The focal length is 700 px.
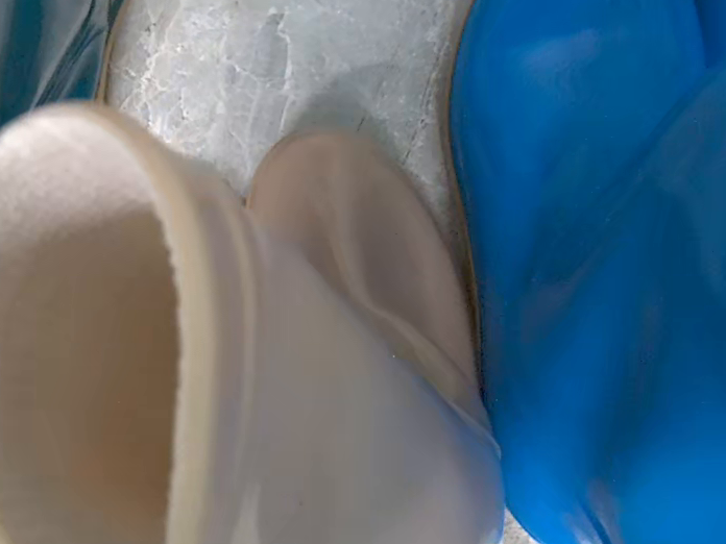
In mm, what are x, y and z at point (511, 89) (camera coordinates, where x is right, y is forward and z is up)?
(54, 307, 68)

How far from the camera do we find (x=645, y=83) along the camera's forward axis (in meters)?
0.306

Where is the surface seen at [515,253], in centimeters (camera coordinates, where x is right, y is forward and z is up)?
(5.4, 29.5, 0.6)

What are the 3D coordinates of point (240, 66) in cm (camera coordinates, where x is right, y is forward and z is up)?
(-5.9, 32.7, 9.0)

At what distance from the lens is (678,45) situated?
31.6cm

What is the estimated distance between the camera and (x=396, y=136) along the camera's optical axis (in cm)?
33.2

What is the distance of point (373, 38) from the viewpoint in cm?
33.6

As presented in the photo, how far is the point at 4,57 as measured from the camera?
183mm

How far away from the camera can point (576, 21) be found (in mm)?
309

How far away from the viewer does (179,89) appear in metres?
0.323

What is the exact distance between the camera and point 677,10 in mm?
320

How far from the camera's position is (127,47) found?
1.057 feet
